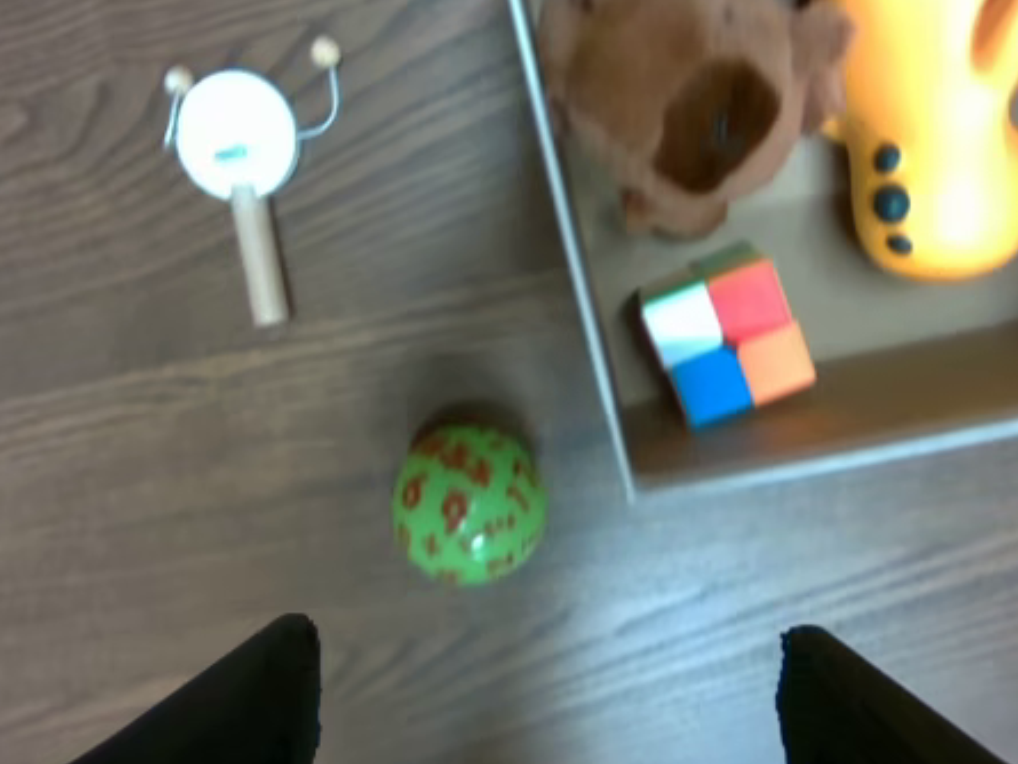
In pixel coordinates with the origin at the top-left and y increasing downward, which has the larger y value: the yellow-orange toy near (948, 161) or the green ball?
the green ball
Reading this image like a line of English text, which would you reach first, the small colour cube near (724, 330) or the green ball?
the green ball
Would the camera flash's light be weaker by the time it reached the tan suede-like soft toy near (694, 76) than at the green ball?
no
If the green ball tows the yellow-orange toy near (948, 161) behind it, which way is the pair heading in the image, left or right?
left
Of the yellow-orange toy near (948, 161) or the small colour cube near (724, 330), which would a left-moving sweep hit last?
the small colour cube
